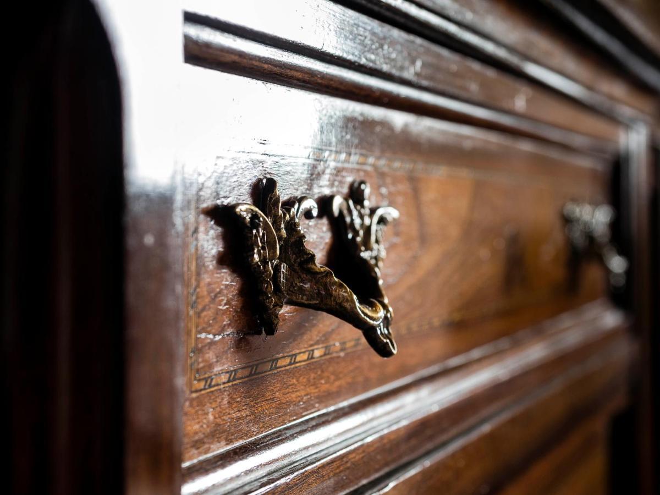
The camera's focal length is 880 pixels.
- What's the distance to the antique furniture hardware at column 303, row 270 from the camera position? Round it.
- Roughly 38 cm.
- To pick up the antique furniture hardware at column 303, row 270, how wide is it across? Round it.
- Roughly 8 cm.
